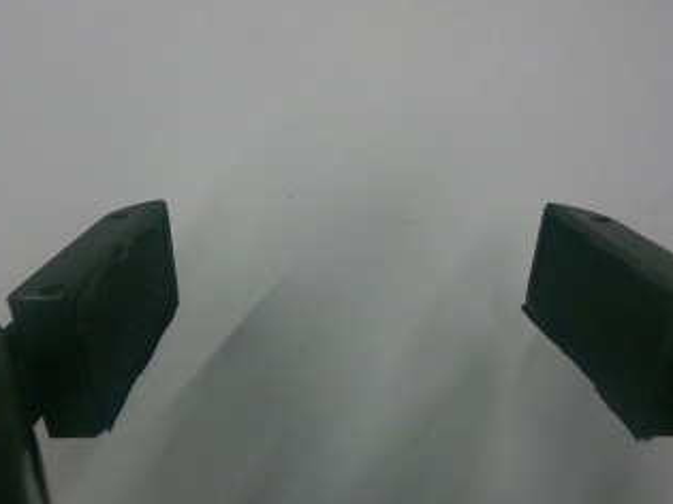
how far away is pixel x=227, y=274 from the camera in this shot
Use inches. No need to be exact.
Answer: 5 inches
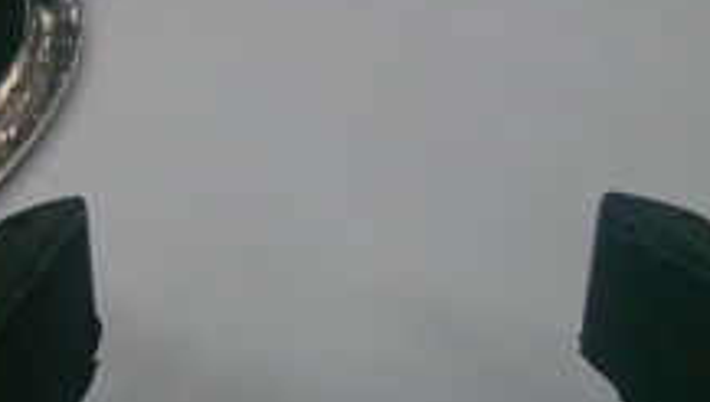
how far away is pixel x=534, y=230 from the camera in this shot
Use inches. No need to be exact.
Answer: 7 inches
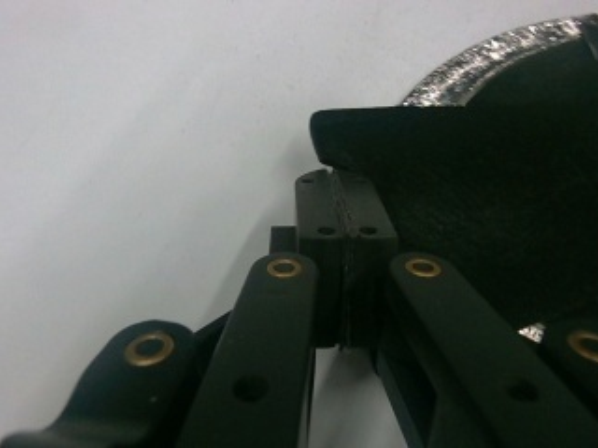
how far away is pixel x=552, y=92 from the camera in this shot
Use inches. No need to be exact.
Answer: 4 inches
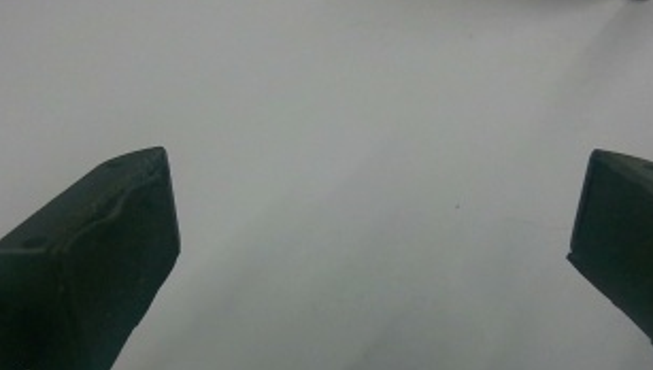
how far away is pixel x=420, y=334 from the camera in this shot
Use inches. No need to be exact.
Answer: 5 inches
